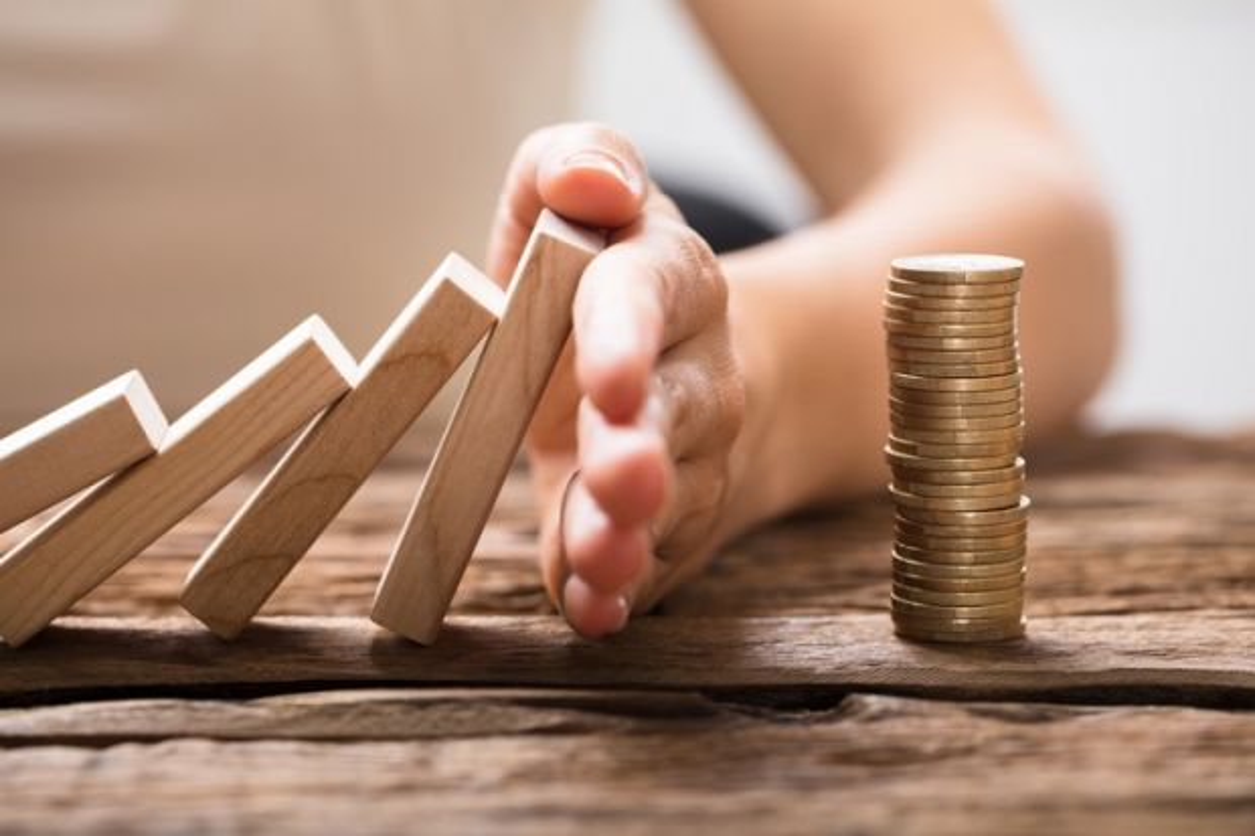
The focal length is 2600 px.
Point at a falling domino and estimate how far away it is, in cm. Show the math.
Pixel: (484, 432)
Edges: (399, 630), (569, 225)
Apparent size = √((569 − 399)² + (630 − 225)²) = 439 px
Physical size ≈ 7.4 cm
Distance from the camera = focal length × physical size ÷ apparent size = 2600 × 7.4 ÷ 439 = 43.8 cm
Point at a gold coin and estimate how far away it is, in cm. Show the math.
Pixel: (956, 268)
Edges: (889, 268), (1023, 268)
Apparent size = 1023 − 889 = 134 px
Physical size ≈ 2.3 cm
Distance from the camera = focal length × physical size ÷ apparent size = 2600 × 2.3 ÷ 134 = 44.6 cm
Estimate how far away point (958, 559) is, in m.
0.450
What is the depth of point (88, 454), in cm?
43.5
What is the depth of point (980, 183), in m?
0.633
